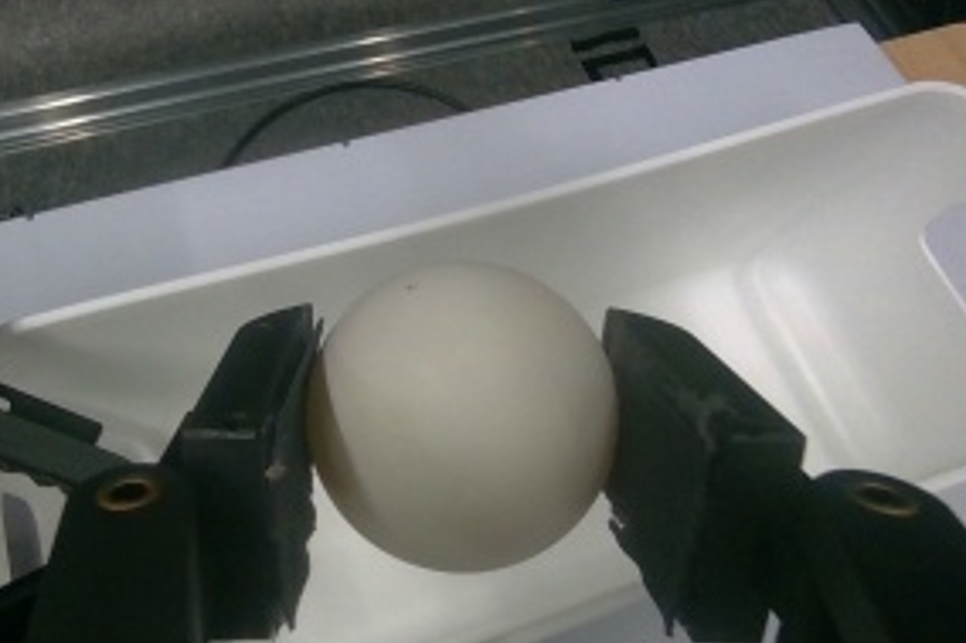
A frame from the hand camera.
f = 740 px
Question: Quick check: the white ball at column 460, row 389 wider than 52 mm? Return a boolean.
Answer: false

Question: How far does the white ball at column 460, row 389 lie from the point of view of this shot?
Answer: 0.083 m

